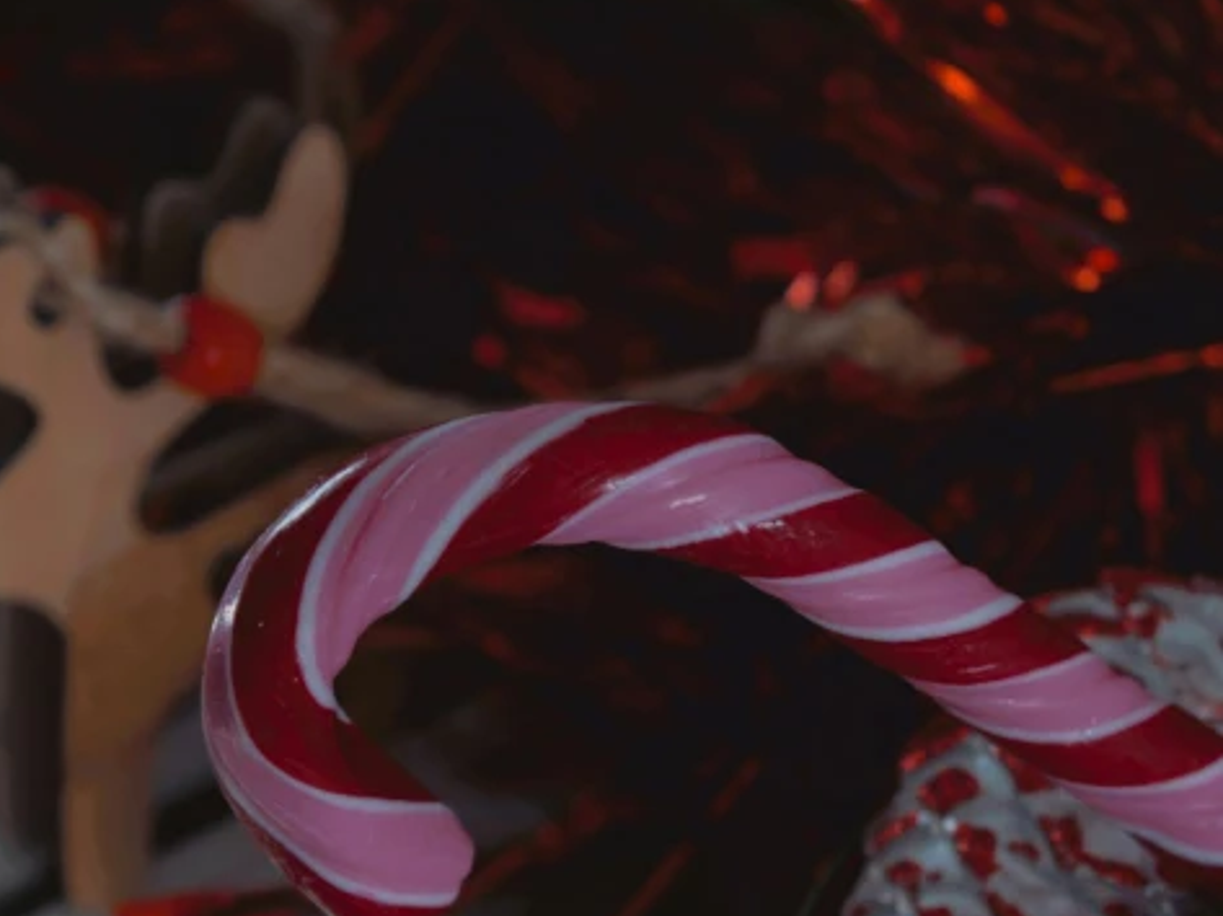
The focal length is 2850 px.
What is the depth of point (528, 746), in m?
0.317
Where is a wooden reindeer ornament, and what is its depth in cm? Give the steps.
Pixel: (99, 490)
Endpoints: (68, 894), (301, 133)
Size in pixels = √((301 − 68)² + (894 − 133)²) = 796 px
Physical size ≈ 8.3 cm
Depth = focal length × physical size / size in pixels = 2850 × 8.3 / 796 = 29.7 cm
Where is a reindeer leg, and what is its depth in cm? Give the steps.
Pixel: (107, 826)
Endpoints: (94, 906), (127, 743)
Size in pixels = √((127 − 94)² + (906 − 743)²) = 166 px
Physical size ≈ 1.8 cm
Depth = focal length × physical size / size in pixels = 2850 × 1.8 / 166 = 30.9 cm
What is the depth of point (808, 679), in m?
0.298
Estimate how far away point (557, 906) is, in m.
0.326
